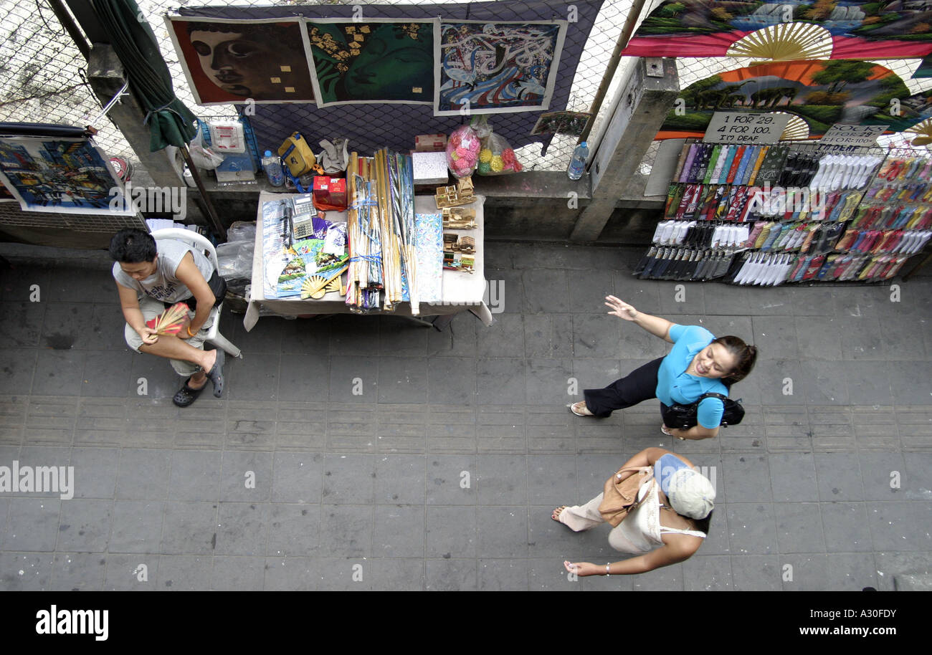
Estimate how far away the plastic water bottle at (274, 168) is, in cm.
555.9
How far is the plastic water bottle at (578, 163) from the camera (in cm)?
587.5
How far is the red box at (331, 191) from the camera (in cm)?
538.3
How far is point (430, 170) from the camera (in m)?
5.586
